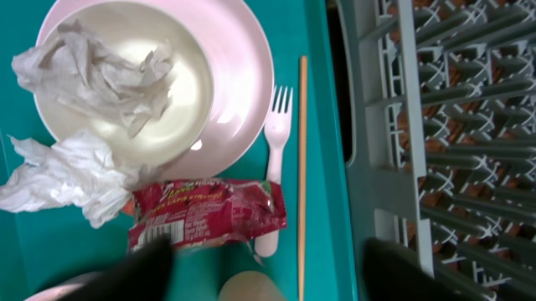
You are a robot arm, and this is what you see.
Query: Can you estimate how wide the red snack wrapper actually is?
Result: Roughly 1.9 inches.
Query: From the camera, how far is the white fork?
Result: Depth: 10.0 inches.
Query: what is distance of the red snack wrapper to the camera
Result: The camera is 7.5 inches from the red snack wrapper.
